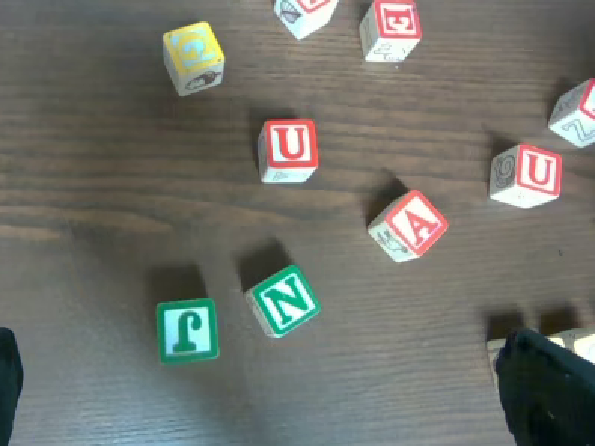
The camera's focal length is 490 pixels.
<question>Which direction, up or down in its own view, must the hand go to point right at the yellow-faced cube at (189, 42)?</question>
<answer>Up in the wrist-cam view.</answer>
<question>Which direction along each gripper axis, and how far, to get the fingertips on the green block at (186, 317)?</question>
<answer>Shift 3.5 cm to the left, 10.0 cm down and 12.6 cm forward.</answer>
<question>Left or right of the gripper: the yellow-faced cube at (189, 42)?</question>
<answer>My answer: left.</answer>
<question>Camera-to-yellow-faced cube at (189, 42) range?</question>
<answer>29.7 cm, roughly.</answer>
